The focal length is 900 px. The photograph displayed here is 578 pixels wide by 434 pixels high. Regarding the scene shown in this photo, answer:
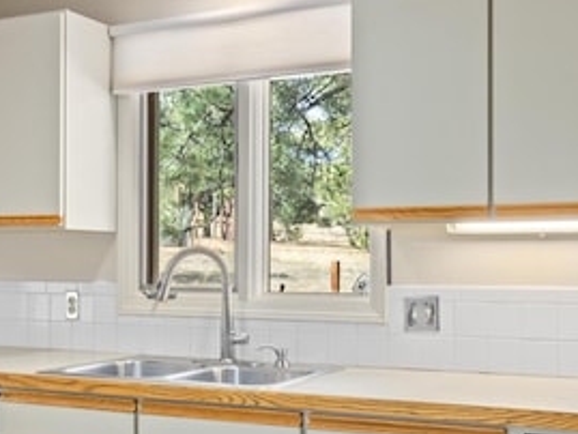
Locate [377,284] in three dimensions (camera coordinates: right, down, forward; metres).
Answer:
(0.30, 0.23, 3.03)

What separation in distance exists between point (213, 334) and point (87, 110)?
0.95 m

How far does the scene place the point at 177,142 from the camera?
351 cm

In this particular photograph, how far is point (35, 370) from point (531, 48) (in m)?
1.77

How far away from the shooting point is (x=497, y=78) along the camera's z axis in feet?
8.35

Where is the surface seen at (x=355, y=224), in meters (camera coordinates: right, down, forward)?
(0.22, 0.03, 3.01)

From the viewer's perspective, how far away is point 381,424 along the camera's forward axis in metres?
2.29

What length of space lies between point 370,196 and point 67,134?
1206 millimetres

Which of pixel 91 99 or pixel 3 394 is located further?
pixel 91 99

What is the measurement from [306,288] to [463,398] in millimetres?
1046

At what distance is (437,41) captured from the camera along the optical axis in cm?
263

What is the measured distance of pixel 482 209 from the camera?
8.38 ft

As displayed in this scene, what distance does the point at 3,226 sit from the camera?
3345 millimetres

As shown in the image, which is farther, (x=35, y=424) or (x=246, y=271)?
(x=246, y=271)

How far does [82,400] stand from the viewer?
2685 mm

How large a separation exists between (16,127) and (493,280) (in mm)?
1786

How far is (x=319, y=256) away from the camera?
3.23 m

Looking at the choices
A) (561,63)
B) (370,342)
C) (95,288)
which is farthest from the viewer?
(95,288)

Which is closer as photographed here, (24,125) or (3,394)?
(3,394)

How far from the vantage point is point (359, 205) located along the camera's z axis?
2727 mm

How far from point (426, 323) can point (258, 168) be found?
2.83ft

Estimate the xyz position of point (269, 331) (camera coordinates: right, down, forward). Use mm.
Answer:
(-68, 409, 3170)

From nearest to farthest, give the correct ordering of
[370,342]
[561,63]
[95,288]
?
[561,63] < [370,342] < [95,288]
